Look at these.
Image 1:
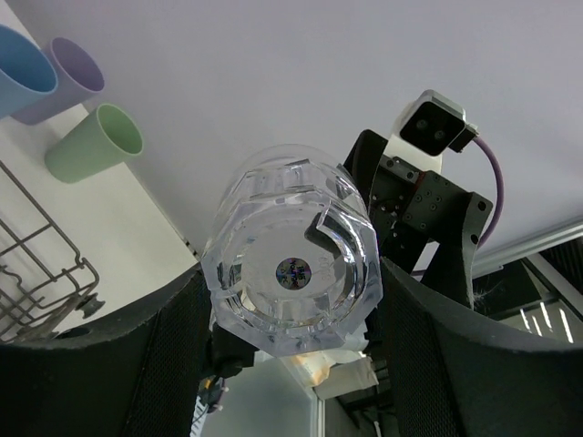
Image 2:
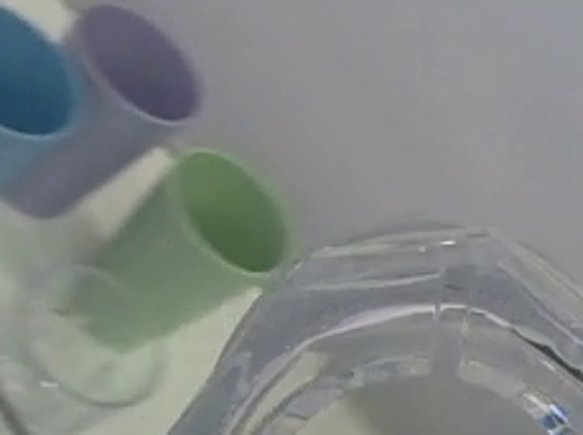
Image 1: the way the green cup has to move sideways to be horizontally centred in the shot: right.
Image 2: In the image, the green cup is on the left.
